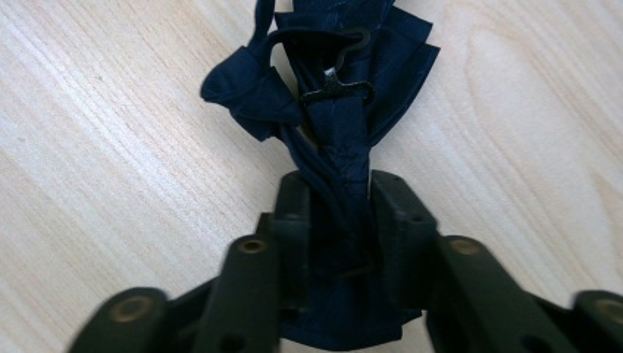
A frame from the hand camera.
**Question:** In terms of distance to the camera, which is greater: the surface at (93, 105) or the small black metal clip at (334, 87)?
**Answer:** The surface at (93, 105).

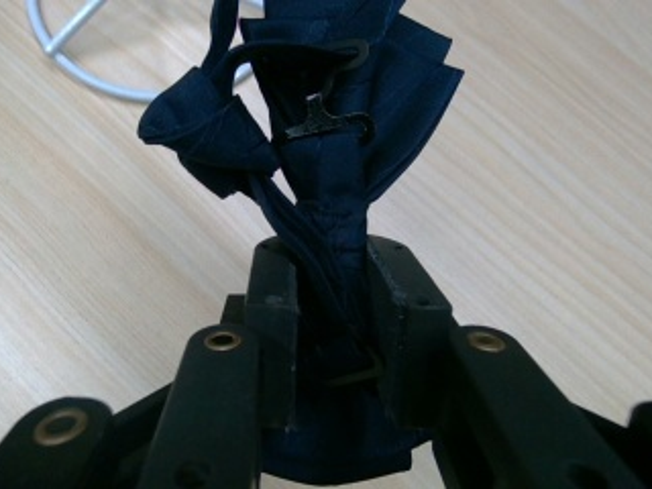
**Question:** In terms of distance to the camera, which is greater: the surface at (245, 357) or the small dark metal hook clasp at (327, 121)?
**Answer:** The small dark metal hook clasp at (327, 121).

